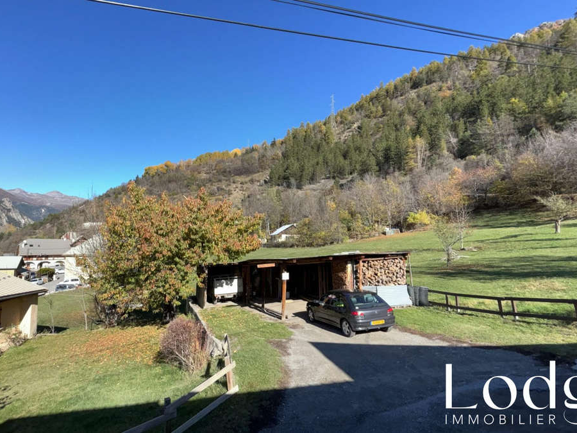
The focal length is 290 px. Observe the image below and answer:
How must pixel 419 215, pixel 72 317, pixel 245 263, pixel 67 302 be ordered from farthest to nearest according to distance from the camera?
pixel 419 215 → pixel 67 302 → pixel 72 317 → pixel 245 263

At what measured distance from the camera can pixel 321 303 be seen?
43.5ft

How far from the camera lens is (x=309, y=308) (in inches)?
558

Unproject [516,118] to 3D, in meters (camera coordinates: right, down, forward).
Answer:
(55.45, -24.15, 78.92)

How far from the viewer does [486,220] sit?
4687 centimetres

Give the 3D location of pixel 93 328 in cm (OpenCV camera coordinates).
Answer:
(-1304, 744, 1824)

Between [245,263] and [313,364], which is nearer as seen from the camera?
[313,364]

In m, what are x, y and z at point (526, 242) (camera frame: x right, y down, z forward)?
(22.05, 2.49, 30.12)

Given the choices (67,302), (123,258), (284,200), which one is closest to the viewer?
(123,258)

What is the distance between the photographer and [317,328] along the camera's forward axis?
12776 millimetres

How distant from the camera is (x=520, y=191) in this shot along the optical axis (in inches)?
1948

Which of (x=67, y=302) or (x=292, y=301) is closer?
(x=292, y=301)

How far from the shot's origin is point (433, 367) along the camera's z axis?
830 centimetres

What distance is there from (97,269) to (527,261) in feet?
95.9

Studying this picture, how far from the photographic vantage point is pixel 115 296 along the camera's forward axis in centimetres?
1524

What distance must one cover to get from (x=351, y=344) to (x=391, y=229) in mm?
45821

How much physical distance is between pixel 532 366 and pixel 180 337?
985cm

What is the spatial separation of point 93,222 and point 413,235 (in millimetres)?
41233

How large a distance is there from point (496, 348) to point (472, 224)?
138 feet

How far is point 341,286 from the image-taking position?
17.8 metres

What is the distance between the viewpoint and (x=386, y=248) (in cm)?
3602

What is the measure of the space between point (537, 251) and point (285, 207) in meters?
55.2

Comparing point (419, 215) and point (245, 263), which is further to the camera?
point (419, 215)
